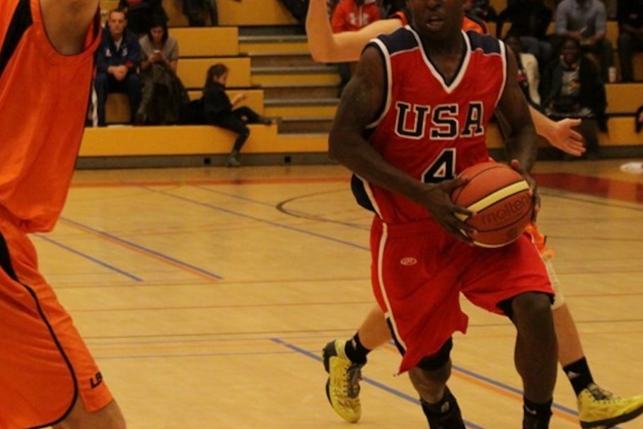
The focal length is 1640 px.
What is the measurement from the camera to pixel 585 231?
12.6 meters

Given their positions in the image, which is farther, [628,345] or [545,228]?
[545,228]

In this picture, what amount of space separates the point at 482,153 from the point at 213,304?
4.08m

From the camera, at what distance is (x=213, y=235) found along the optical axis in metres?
12.6

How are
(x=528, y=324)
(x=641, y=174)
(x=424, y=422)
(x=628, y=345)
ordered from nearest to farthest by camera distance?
(x=528, y=324) < (x=424, y=422) < (x=628, y=345) < (x=641, y=174)

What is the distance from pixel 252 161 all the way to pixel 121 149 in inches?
65.4

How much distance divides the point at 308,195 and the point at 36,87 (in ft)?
40.8

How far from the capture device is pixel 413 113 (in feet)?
16.8

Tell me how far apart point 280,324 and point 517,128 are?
11.1ft

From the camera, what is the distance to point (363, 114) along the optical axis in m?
5.09

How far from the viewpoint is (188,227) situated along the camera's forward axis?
13.2 m

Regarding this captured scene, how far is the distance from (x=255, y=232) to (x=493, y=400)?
253 inches

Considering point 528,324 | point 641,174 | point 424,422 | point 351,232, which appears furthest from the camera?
point 641,174

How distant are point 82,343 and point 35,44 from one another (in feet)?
2.22

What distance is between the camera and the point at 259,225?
13.3 metres

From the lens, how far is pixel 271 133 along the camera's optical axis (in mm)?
20714

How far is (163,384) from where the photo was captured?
6923 mm

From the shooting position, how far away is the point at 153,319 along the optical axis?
871 cm

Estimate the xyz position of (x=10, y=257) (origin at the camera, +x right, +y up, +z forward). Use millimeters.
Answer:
(-699, -97, 3752)

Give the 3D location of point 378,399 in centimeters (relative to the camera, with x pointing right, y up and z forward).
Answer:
(23, -75, 665)

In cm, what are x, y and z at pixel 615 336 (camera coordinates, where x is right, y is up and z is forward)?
(143, -59, 792)

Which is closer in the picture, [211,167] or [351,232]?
[351,232]

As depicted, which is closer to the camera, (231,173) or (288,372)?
(288,372)
